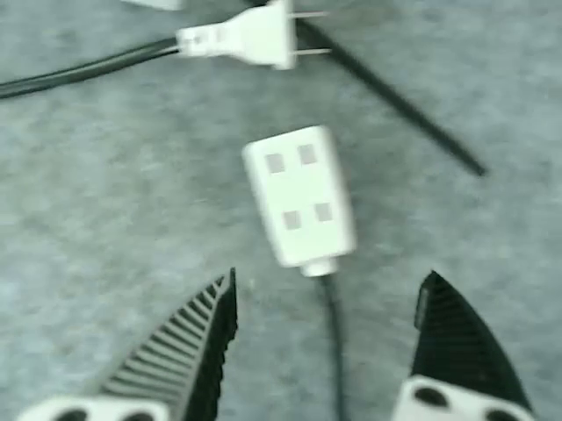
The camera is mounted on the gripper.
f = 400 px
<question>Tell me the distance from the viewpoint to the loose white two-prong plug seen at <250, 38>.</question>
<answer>approx. 110 millimetres</answer>
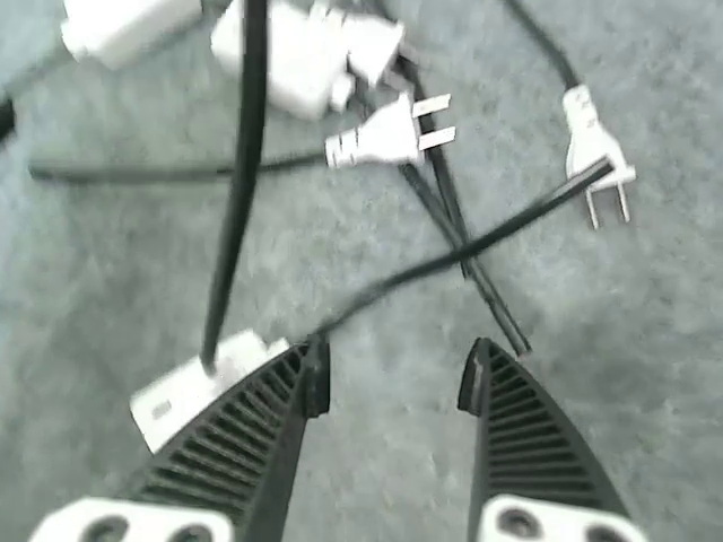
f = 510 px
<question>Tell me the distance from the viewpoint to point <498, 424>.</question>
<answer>approx. 98 millimetres</answer>
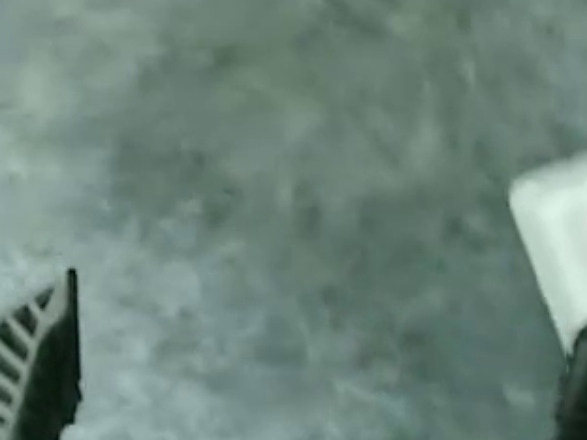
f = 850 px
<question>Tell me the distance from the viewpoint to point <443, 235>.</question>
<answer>approx. 134 millimetres</answer>
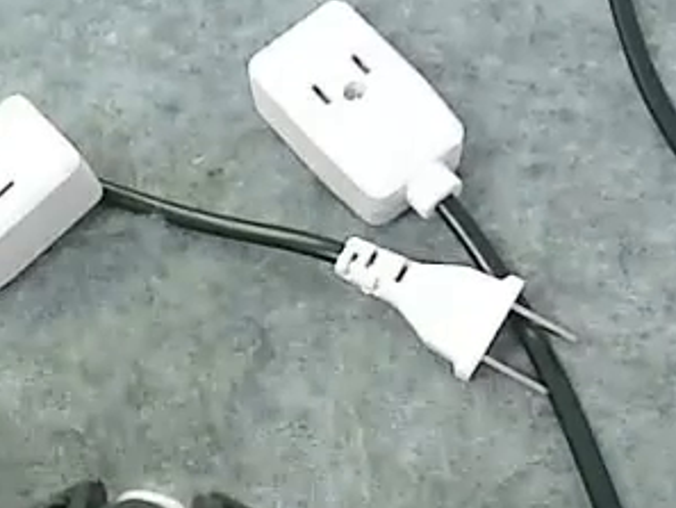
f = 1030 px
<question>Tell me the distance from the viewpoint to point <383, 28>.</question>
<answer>approx. 283 millimetres</answer>
